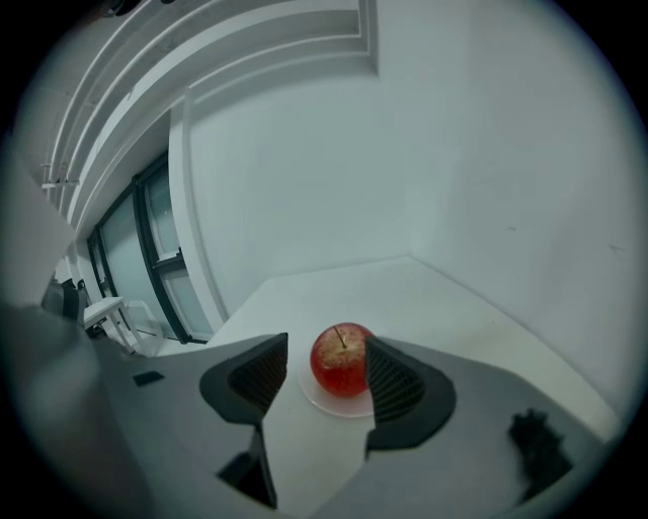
I'd like the distance from the camera to the spot at 322,182.
(A) 0.77 meters (B) 0.53 meters (C) 0.36 meters
(B)
What depth would a depth sensor at the camera report for the spot at 265,372?
(A) 0.08 meters (B) 0.05 meters (C) 0.02 meters (D) 0.03 meters
(A)
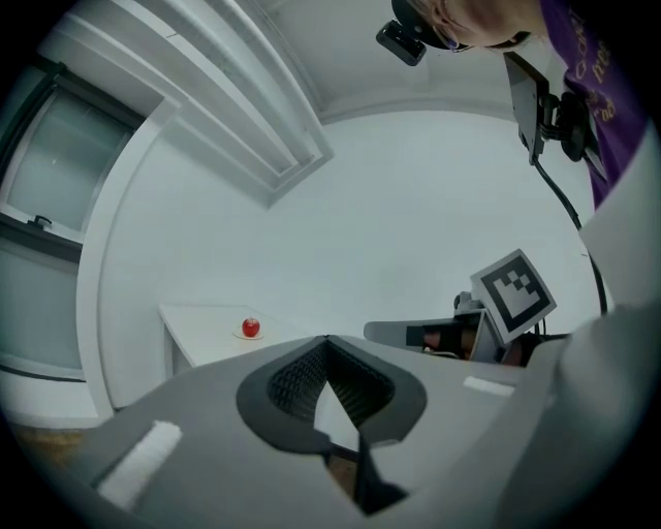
I'd like the distance from the camera to the spot at 288,303.
(A) 0.94 meters (B) 0.64 meters
(A)
What depth would a depth sensor at the camera report for the spot at 284,229?
(A) 1.09 meters (B) 0.24 meters (C) 0.52 meters
(A)
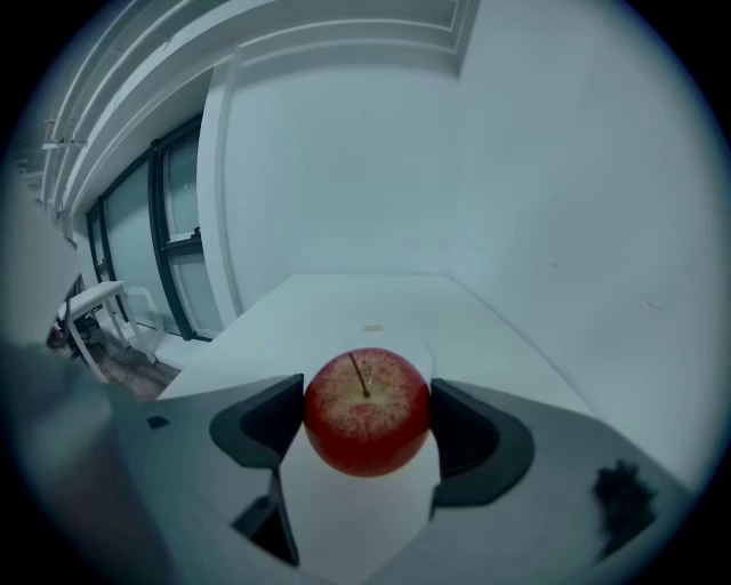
I'd like the distance from the camera to the spot at 403,329.
(A) 0.16 meters (B) 0.32 meters
(B)
What depth would a depth sensor at the camera report for the spot at 356,263?
(A) 0.92 meters (B) 2.01 meters (C) 0.63 meters (D) 1.36 meters
(C)
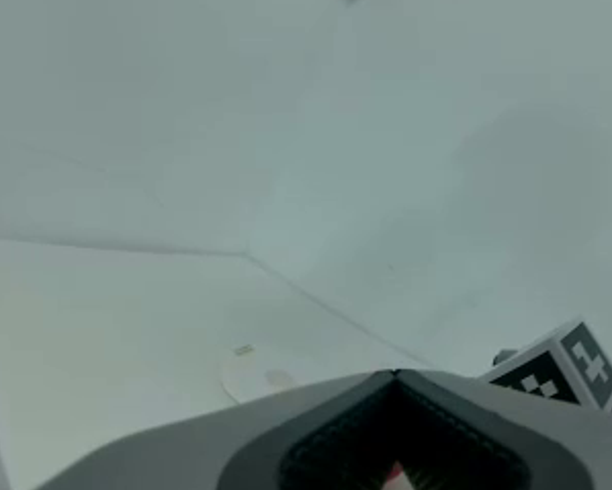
I'd like the distance from the camera to the spot at 525,189.
(A) 0.96 meters (B) 1.97 meters (C) 0.46 meters (D) 0.22 meters
(C)
What depth would a depth sensor at the camera report for the spot at 250,142?
(A) 0.75 meters (B) 1.17 meters
(A)
